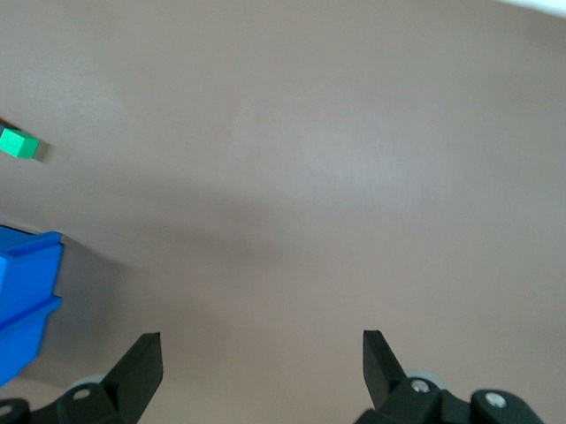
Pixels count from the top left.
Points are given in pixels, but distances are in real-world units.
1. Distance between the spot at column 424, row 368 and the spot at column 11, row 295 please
~66.9 centimetres
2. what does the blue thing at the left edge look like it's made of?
It looks like it's made of plastic.
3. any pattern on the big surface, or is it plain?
plain, no pattern
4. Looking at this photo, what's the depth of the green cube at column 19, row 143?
~54.5 centimetres
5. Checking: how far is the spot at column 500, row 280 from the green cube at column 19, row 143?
~82.5 centimetres
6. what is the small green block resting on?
It's resting on the plain greyish-beige surface.
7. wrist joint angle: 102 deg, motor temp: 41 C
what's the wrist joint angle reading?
102 deg
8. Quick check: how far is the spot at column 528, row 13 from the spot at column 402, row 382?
~64.5 centimetres
